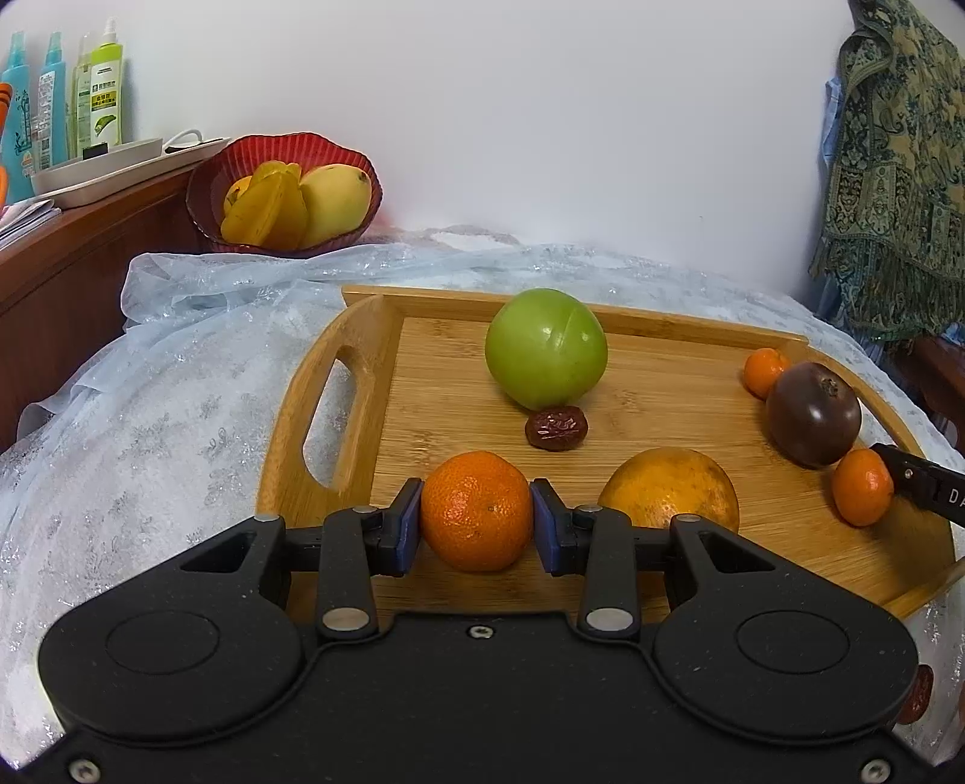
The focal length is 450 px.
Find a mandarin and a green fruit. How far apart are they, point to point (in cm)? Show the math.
Mandarin: at (477, 510), depth ~ 13.1 cm
Green fruit: at (546, 354), depth ~ 20.2 cm
Difference across the image ~ 5.9 cm
Depth difference = 20.2 - 13.1 = 7.1 cm
Straight-line distance = sqrt(difference across the image**2 + depth difference**2) = sqrt(5.9**2 + 7.1**2) = 9.2 cm
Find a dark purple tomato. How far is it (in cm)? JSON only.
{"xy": [813, 414], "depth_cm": 19.9}
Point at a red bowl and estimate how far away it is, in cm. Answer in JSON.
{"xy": [205, 199], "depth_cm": 38.9}
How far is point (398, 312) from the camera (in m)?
0.29
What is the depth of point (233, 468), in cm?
18.5
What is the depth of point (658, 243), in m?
0.63
